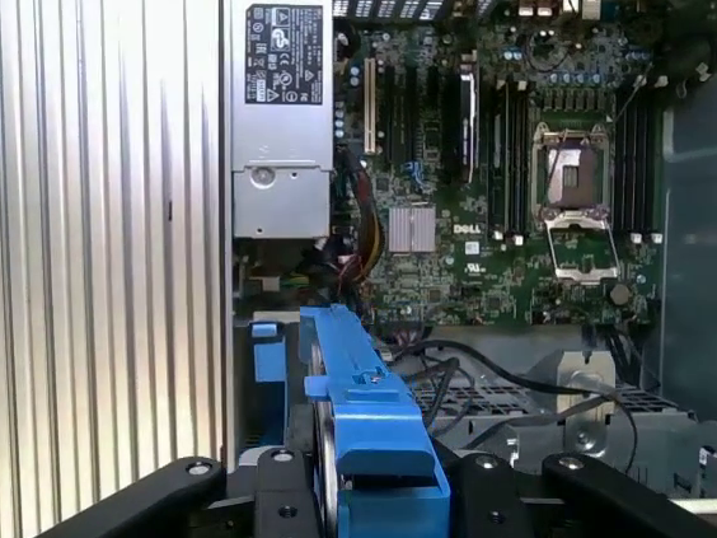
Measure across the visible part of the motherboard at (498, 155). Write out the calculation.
Real size: about 29.0 cm
Edge pixels: (498, 21), (500, 322)
Size in pixels = sqrt((500 - 498)^2 + (322 - 21)^2) = 301 px
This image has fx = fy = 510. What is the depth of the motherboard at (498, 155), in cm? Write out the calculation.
Distance = focal length * real size / size in pixels = 510 * 29.0 / 301 = 49.1 cm
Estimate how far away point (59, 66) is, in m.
0.49
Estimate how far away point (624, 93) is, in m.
0.48
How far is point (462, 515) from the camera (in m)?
0.09
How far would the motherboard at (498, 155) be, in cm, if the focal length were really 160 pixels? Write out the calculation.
Distance = focal length * real size / size in pixels = 160 * 29.0 / 301 = 15.4 cm
